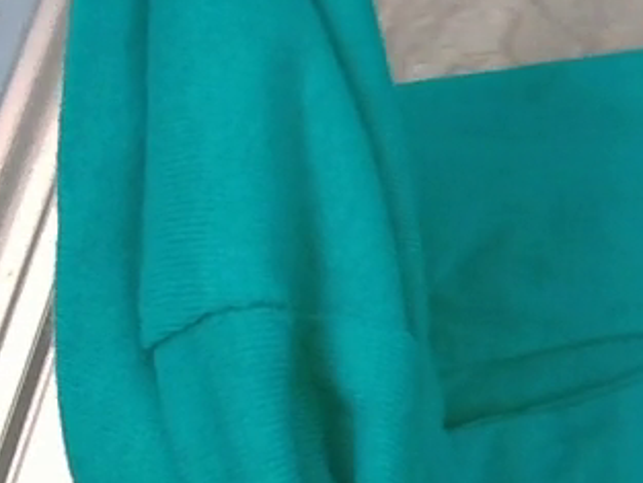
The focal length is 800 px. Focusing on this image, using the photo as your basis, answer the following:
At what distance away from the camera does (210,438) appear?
3.40 inches

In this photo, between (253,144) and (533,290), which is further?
(533,290)

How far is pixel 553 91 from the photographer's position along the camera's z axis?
0.932 ft

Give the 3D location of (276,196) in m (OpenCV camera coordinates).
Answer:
(-0.005, -0.005, 0.095)

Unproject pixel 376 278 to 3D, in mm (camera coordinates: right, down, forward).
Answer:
(6, 4, 94)

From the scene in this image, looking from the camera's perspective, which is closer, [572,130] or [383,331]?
[383,331]

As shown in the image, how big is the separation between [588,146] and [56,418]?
0.20 meters

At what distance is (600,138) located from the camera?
0.911ft

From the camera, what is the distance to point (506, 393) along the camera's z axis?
249 millimetres

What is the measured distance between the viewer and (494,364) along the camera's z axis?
25.1 centimetres

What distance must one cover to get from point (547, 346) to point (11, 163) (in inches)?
7.56

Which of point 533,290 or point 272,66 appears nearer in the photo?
point 272,66

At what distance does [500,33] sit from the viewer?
0.30 metres

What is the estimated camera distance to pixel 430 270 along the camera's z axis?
264mm

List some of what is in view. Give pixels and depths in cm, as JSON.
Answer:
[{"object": "t-shirt", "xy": [259, 311], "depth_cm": 8.8}]

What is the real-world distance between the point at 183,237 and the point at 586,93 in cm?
22.4

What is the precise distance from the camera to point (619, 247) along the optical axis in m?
0.26
